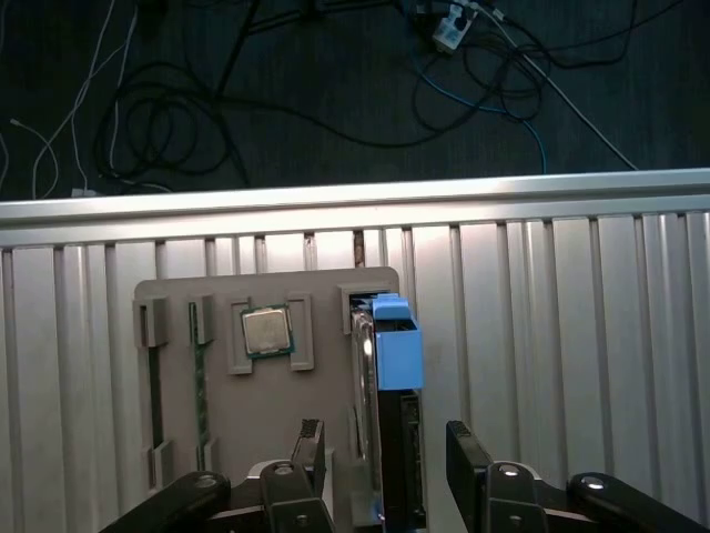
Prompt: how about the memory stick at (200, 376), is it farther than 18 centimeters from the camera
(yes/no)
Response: yes

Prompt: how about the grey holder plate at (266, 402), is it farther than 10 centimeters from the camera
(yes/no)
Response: yes

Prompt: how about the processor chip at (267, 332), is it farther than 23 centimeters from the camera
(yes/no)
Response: yes

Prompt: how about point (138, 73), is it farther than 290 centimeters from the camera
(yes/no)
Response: no

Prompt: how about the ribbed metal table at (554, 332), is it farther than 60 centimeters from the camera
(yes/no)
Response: no

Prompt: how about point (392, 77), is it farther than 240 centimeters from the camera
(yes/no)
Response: no

